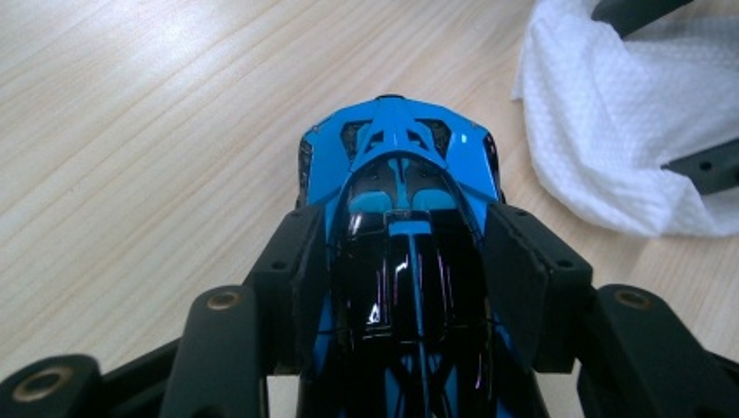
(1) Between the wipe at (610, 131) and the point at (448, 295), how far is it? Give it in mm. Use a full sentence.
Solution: Going straight from the point at (448, 295) to the wipe at (610, 131) covers 100 mm.
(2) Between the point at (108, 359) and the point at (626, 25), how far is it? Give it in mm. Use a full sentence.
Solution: Going straight from the point at (626, 25) to the point at (108, 359) covers 244 mm.
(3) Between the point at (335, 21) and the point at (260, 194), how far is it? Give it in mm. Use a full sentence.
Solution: Going straight from the point at (260, 194) to the point at (335, 21) covers 98 mm.
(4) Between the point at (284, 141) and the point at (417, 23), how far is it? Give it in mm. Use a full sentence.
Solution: Going straight from the point at (417, 23) to the point at (284, 141) covers 90 mm.
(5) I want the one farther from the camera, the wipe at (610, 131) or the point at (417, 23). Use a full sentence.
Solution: Ranking the wipe at (610, 131) and the point at (417, 23) by depth, the farther comes out as the point at (417, 23).
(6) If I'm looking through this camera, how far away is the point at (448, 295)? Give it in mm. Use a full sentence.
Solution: Looking through the camera, the point at (448, 295) is about 98 mm away.
